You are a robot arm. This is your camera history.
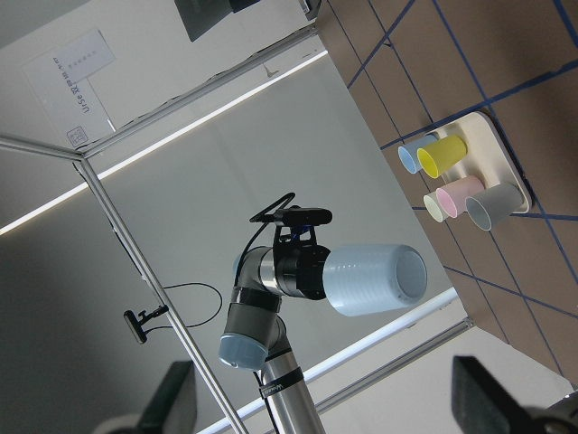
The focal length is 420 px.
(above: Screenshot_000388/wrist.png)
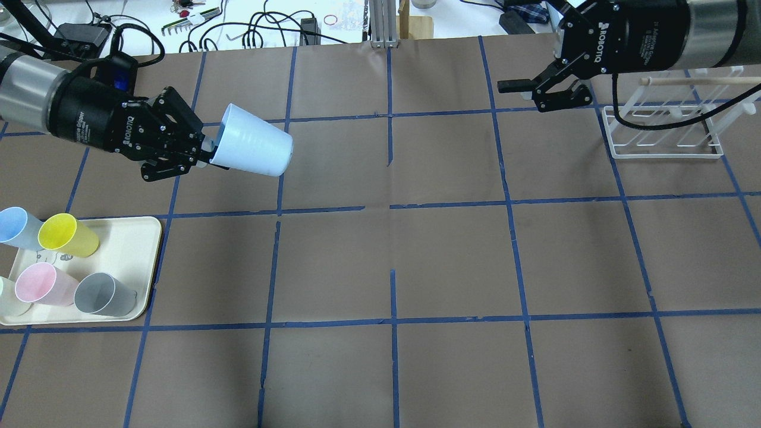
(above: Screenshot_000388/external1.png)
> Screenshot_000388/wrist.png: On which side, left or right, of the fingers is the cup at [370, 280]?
right
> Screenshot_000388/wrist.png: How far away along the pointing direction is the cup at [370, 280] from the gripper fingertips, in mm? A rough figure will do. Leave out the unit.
322
